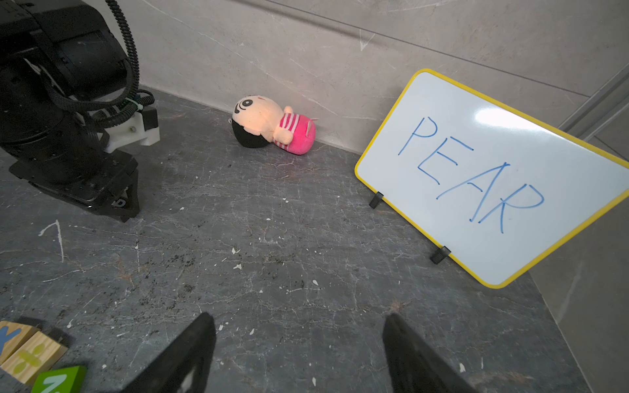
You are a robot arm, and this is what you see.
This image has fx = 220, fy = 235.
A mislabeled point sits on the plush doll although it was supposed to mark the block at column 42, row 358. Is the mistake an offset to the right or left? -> Right
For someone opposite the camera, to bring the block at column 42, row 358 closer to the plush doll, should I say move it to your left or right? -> Left
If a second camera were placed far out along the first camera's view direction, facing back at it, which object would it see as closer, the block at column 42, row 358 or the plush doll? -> The plush doll
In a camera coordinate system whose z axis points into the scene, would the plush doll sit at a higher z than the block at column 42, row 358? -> Yes
